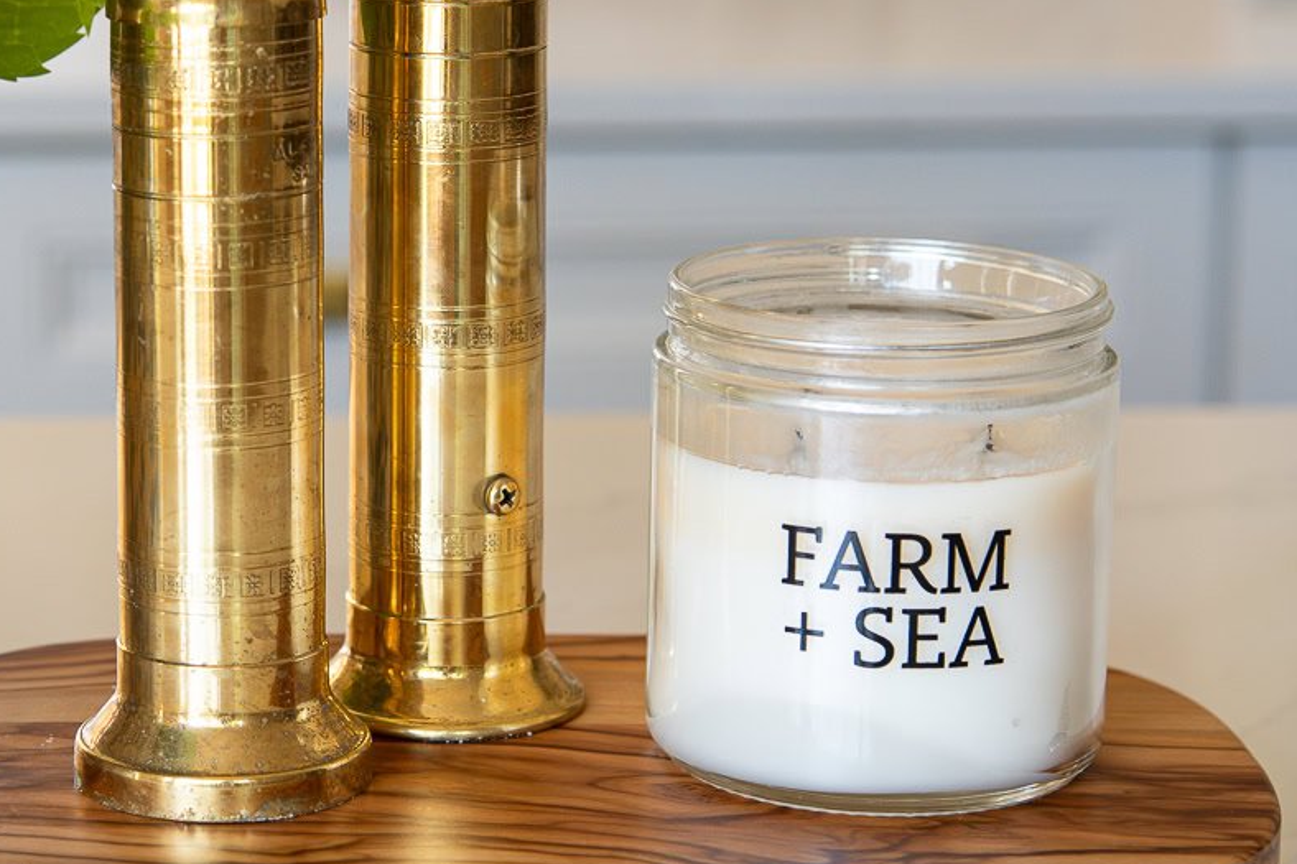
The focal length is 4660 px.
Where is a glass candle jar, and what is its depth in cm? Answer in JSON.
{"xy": [884, 525], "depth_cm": 82.4}
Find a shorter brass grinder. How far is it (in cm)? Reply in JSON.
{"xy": [221, 333], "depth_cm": 82.5}
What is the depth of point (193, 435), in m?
0.828
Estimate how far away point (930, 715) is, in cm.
82.9
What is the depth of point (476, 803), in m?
0.841
